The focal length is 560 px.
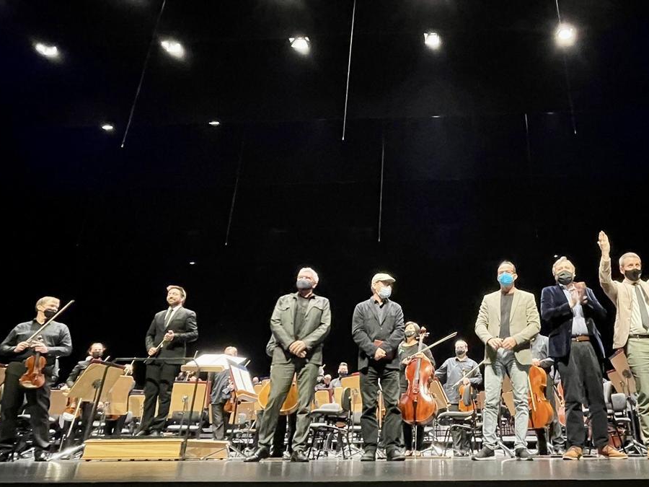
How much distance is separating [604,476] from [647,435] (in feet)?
5.50

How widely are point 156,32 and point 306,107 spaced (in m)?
2.12

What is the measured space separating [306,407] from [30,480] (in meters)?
2.03

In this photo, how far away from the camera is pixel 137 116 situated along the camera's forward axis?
8146 millimetres

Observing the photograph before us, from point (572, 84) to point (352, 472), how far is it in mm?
6021

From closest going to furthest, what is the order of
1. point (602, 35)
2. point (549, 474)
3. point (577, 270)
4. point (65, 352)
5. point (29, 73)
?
point (549, 474)
point (65, 352)
point (602, 35)
point (29, 73)
point (577, 270)

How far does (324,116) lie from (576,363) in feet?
16.8

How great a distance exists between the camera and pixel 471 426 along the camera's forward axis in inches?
226

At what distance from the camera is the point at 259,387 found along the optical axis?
300 inches

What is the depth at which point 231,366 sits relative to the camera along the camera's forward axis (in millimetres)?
4982

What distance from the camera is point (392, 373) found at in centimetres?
434

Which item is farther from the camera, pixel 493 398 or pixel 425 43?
pixel 425 43

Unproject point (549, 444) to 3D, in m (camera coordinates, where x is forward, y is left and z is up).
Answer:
(5.62, -2.31, -2.06)

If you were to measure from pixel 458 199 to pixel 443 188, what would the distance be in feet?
1.26

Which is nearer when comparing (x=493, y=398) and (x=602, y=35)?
(x=493, y=398)

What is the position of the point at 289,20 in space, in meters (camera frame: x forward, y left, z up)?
(6.46, 0.39, 2.54)

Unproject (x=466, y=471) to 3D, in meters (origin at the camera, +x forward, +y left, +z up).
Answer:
(2.85, -0.73, -1.17)

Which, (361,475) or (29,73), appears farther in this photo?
(29,73)

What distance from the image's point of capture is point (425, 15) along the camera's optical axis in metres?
6.24

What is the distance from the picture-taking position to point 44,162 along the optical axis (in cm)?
930

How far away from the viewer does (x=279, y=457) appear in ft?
15.3

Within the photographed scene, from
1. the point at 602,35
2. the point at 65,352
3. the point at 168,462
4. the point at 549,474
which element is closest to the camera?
the point at 549,474

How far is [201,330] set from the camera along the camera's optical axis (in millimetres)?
11402
